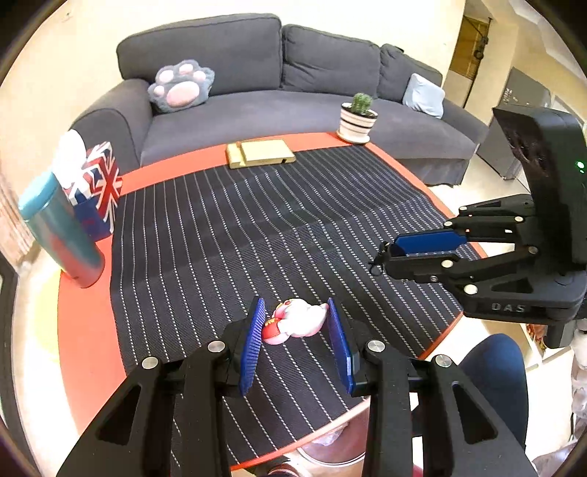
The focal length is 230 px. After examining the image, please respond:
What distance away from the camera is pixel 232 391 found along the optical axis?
0.064m

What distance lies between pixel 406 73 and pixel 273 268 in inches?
62.47

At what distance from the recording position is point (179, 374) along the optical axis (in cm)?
6.5

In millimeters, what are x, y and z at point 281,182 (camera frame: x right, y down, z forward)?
(-26, -114, 380)

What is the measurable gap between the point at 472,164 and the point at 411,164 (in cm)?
186.1

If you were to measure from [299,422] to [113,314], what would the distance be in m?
0.240

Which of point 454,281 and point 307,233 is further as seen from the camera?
point 307,233

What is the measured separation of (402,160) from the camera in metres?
1.012

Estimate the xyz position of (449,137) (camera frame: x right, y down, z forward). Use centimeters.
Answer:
(95.7, -69.0, 104.1)

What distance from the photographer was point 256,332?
9.7cm

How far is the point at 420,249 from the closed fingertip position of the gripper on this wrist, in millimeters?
111

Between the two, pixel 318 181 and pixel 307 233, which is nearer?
pixel 307 233

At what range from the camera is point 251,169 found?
1.298 feet

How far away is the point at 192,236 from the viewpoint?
0.286 m

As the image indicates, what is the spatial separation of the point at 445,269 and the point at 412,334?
0.161 meters

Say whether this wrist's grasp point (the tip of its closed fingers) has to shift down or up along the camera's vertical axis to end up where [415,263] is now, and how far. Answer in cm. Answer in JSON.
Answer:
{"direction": "up", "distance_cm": 2.5}

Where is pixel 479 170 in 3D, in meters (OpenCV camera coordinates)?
(2.209, -0.936, 1.932)

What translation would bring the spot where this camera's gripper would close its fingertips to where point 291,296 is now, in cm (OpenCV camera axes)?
(-0.6, 2.0, 12.2)

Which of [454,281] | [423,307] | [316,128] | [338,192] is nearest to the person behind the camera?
[454,281]

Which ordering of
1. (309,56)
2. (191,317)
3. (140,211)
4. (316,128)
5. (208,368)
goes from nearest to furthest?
(208,368), (191,317), (140,211), (316,128), (309,56)

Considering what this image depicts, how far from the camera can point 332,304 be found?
0.365 ft

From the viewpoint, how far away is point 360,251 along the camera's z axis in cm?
30.6

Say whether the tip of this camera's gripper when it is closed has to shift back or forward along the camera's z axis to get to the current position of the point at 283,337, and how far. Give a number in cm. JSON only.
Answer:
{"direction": "back", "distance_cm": 2.4}

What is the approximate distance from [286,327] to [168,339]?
171 mm

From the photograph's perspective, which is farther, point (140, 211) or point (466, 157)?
point (466, 157)

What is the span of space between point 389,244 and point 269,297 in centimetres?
14.4

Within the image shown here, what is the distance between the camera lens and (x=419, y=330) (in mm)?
239
